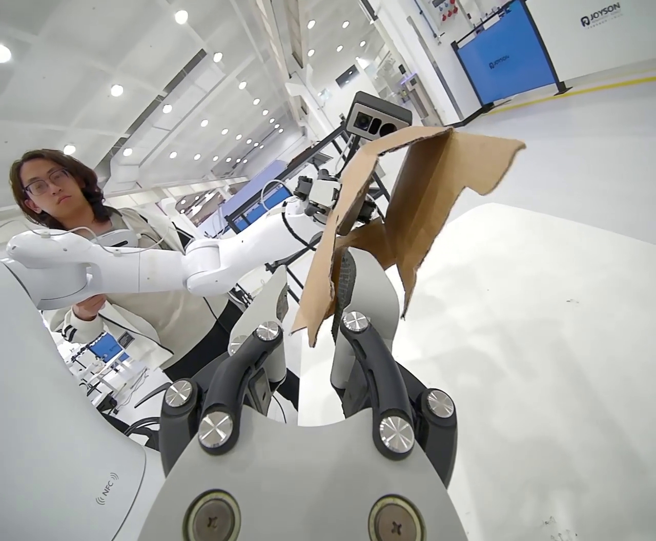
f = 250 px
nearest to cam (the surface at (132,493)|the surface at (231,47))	The surface at (132,493)
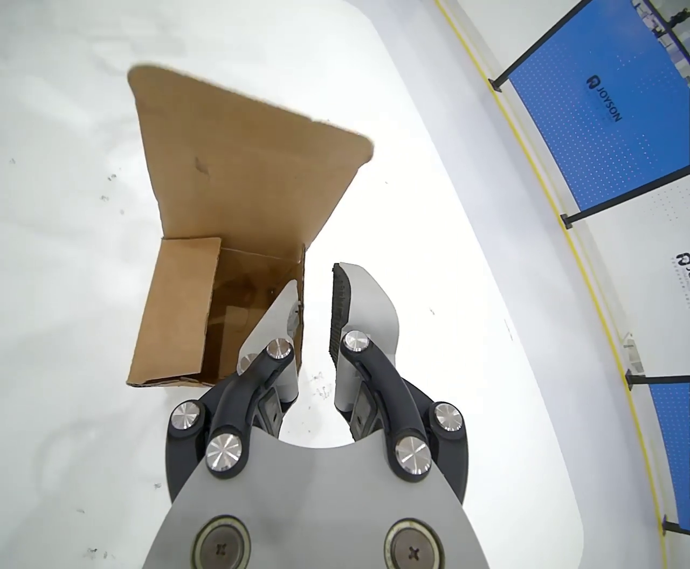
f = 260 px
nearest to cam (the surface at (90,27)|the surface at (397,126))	The surface at (90,27)
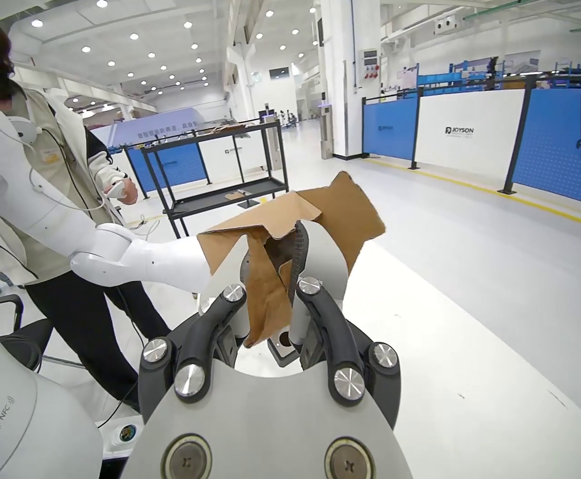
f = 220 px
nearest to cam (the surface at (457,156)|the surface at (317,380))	The surface at (317,380)
